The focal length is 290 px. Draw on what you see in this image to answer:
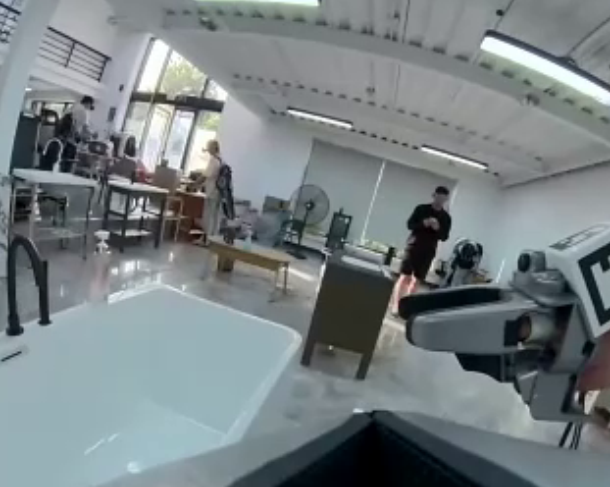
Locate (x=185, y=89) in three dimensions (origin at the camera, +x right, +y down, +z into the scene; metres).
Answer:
(-2.327, -2.915, 5.363)

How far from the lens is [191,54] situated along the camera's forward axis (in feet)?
12.743

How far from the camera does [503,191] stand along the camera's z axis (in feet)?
15.580

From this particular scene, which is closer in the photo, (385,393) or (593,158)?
(385,393)

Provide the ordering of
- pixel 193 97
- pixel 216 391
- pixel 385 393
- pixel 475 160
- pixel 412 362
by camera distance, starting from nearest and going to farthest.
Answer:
pixel 216 391, pixel 385 393, pixel 412 362, pixel 475 160, pixel 193 97

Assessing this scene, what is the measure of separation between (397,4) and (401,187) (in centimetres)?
315.3

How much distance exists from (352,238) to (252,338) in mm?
4147

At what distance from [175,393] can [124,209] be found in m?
3.211

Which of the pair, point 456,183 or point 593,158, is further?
point 456,183

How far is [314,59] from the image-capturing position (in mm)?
3613

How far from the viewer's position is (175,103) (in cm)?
541.8

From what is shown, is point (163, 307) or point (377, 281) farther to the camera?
point (377, 281)

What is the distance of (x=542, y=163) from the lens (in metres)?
3.871

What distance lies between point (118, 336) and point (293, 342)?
64.6 centimetres

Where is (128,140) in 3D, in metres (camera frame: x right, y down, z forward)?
(-3.591, -2.088, 5.677)

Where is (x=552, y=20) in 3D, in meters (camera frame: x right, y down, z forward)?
(1.664, -1.688, 1.421)

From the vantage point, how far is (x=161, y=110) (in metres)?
5.516

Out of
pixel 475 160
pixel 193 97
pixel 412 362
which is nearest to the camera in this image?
pixel 412 362

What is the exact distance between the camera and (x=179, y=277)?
3180mm

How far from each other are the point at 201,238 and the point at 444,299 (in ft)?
16.282

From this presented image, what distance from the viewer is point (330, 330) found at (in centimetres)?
197.3

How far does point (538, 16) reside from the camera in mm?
1470

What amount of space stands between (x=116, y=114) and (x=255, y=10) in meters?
4.351
